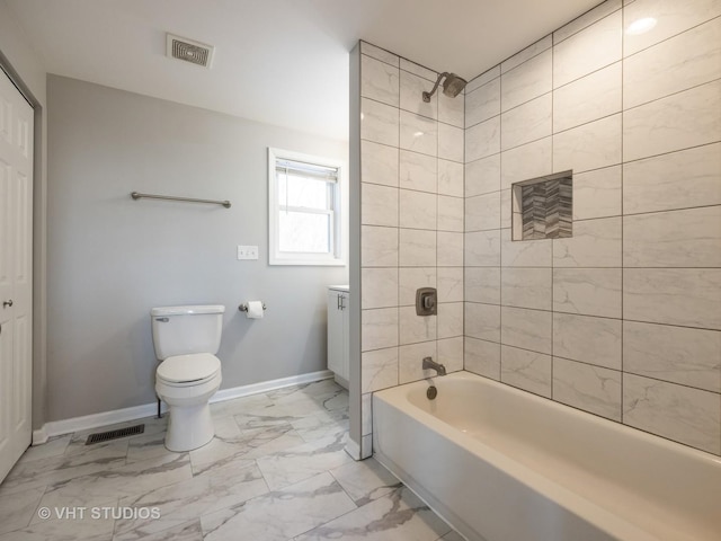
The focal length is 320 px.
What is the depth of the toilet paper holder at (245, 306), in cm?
254.1
